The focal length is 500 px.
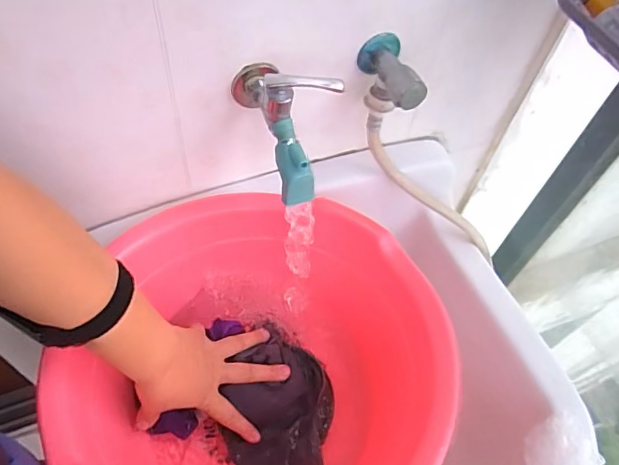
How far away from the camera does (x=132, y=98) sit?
45.9cm

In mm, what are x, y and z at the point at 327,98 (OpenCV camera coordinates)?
(20, -151, 567)

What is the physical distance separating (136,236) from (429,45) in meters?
0.384

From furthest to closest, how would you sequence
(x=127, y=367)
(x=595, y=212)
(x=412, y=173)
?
(x=595, y=212), (x=412, y=173), (x=127, y=367)

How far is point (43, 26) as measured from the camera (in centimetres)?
38.5

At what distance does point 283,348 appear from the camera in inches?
23.75

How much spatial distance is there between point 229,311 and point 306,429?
6.50 inches

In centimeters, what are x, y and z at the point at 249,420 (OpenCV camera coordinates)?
(-6.6, 20.4, 54.7)

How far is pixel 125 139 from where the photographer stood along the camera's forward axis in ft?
1.619

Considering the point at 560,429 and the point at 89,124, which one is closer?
the point at 89,124

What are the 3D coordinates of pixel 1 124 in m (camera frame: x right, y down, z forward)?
(-0.265, -0.092, 0.430)

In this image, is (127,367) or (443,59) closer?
(127,367)

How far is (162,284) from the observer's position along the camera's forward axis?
0.585 metres

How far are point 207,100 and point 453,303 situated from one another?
0.429 m

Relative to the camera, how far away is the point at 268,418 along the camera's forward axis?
22.12 inches

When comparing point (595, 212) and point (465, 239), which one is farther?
point (595, 212)

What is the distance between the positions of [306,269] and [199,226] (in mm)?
132

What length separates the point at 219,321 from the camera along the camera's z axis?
1.951 ft

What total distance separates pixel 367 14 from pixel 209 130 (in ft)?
0.654

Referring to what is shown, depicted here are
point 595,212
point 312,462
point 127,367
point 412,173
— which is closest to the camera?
point 127,367

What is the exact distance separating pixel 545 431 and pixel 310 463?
0.263m

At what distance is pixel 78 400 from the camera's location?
0.478 meters

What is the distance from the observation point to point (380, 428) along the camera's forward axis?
0.540 meters
